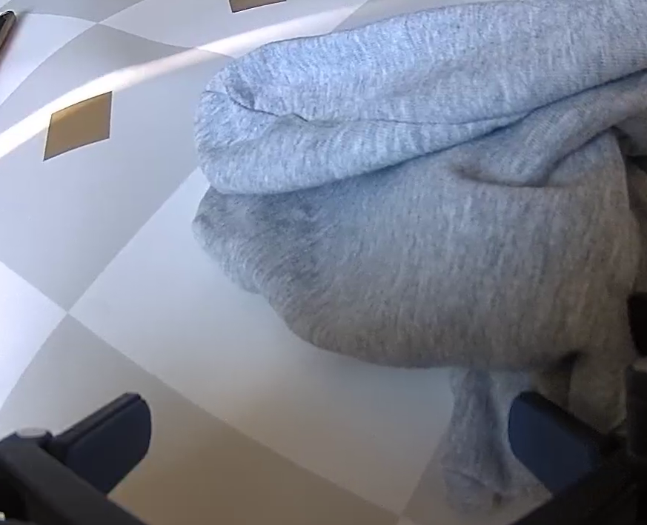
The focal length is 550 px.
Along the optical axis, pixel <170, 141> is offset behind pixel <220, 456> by 89 millimeters.
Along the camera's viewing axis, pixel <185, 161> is 293 millimeters out.
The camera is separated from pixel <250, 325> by 245 millimeters.
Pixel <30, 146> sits 304 millimeters from the camera.
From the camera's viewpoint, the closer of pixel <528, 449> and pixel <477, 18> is pixel <528, 449>.
